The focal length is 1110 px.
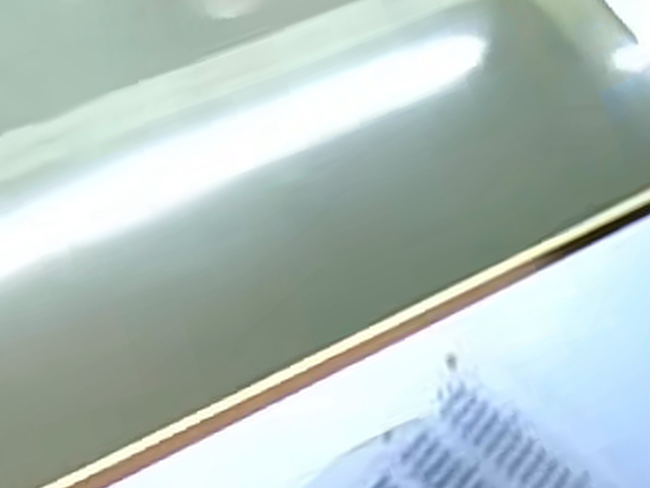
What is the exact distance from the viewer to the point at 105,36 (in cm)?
79.0

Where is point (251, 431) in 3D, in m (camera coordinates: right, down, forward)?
(-0.032, 0.082, 0.493)

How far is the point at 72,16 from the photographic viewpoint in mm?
777

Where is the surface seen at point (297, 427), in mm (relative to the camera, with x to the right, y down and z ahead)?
(-12, 80, 493)

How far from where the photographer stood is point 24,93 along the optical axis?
0.79m

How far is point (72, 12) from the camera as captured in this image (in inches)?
30.53

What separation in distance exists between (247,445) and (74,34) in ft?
1.33

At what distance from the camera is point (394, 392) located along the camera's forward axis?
1.649ft

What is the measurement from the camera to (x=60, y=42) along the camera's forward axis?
0.79 meters

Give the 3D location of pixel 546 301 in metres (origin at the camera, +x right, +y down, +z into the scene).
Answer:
(0.100, 0.026, 0.508)

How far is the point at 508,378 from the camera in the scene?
1.654 ft

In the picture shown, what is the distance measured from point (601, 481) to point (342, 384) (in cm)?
11.8

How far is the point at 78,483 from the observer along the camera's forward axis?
475 millimetres

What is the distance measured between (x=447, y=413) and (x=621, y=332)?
9.8 cm

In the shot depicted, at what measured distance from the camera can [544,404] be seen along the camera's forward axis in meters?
0.50
